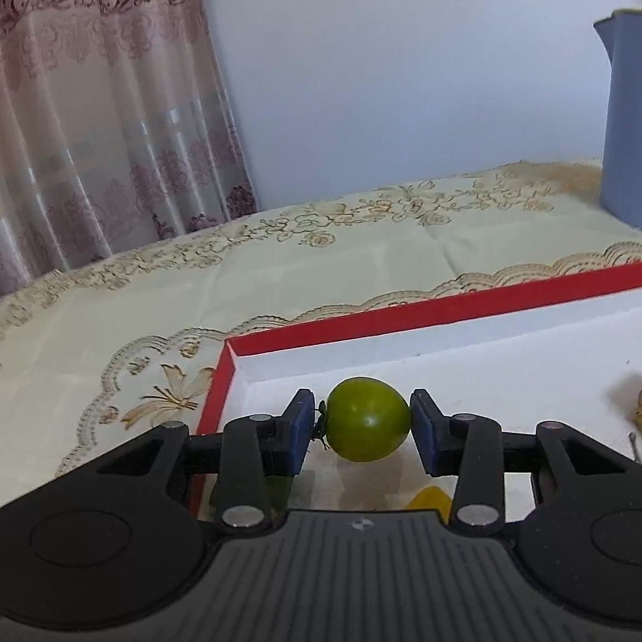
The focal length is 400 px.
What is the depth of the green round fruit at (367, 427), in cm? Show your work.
Actual size ≈ 3.0 cm
Edges: (367, 461), (368, 377)
Apparent size = √((368 - 367)² + (461 - 377)²) = 84 px
Depth = focal length · actual size / apparent size = 400 · 3.0 / 84 = 14.3 cm
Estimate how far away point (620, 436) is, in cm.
16.0
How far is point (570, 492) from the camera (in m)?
0.062
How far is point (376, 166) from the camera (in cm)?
106.3
